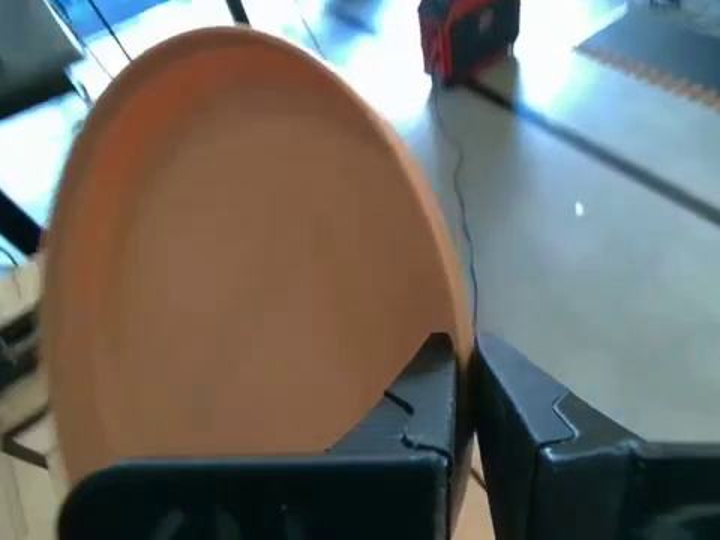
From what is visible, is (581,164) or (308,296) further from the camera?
(581,164)

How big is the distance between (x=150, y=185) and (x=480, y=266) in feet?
4.811

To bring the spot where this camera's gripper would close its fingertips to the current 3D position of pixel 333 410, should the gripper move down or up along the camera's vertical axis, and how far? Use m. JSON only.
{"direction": "down", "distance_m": 0.022}

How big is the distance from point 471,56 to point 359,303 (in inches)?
88.75

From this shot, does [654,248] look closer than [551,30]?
Yes

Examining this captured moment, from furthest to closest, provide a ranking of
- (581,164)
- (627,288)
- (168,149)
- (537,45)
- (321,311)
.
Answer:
(537,45) > (581,164) > (627,288) > (168,149) > (321,311)

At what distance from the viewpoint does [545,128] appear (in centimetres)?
191.6

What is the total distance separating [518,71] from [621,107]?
517mm

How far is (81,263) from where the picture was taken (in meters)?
0.185

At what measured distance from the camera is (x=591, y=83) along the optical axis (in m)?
2.030

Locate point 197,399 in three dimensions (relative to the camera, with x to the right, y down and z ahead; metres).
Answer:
(-0.055, 0.044, 0.173)

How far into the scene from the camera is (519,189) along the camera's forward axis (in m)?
1.735

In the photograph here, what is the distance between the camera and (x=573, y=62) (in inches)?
84.40

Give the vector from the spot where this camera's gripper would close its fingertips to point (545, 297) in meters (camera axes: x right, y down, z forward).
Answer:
(0.546, 0.066, 1.330)

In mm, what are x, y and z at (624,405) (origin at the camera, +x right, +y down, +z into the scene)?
(690, 355, 1190)

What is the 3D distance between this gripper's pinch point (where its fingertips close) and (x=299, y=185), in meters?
0.066

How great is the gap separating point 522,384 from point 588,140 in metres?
2.025

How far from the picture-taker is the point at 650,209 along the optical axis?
155.8 centimetres

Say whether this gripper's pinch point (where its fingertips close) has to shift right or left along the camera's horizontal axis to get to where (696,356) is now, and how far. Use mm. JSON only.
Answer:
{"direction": "right", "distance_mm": 896}

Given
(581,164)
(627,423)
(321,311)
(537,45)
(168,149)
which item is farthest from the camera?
(537,45)

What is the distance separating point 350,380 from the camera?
5.46 inches

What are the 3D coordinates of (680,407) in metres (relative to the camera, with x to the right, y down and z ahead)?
(0.822, 0.354, 1.152)

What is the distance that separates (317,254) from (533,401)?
0.085 metres

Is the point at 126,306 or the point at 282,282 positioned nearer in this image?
the point at 282,282

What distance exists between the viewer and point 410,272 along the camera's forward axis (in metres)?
0.115

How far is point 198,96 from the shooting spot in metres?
0.153

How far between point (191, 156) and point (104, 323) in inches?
2.85
